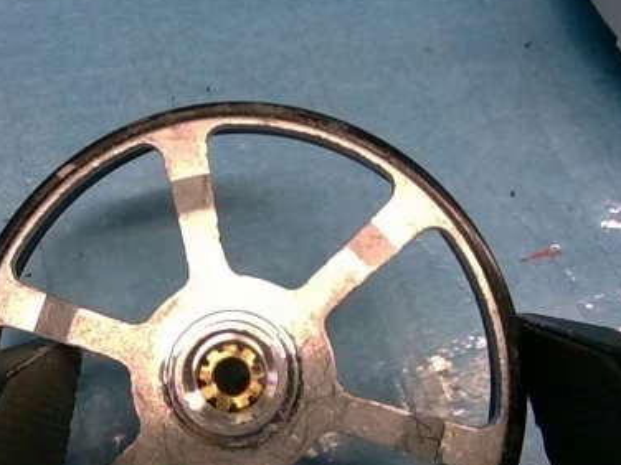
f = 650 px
<question>How much further away from here is the spot at pixel (484, 206) than the spot at pixel (169, 401)? Answer in a sentence.</question>
<answer>Behind the spot at pixel (169, 401), at a greater camera distance, sits the spot at pixel (484, 206), by 6.2 cm.</answer>
<question>How much further away from here is the spot at pixel (501, 226) than the spot at pixel (301, 431)? Answer in a sentence.</question>
<answer>Behind the spot at pixel (301, 431), at a greater camera distance, sits the spot at pixel (501, 226), by 6.0 cm.</answer>
<question>How much further away from here is the spot at pixel (545, 223) than the spot at pixel (174, 177)? Answer in a sentence.</question>
<answer>Behind the spot at pixel (174, 177), at a greater camera distance, sits the spot at pixel (545, 223), by 6.0 cm.</answer>
<question>Range to the spot at pixel (205, 358)? Answer in a sentence.</question>
<answer>The camera sees the spot at pixel (205, 358) at a depth of 9.1 cm.</answer>
<question>Judging from the image, how far is the spot at pixel (301, 431) from the spot at pixel (484, 206)? Answer in a sentence.</question>
<answer>The spot at pixel (301, 431) and the spot at pixel (484, 206) sit about 8.0 cm from each other.</answer>
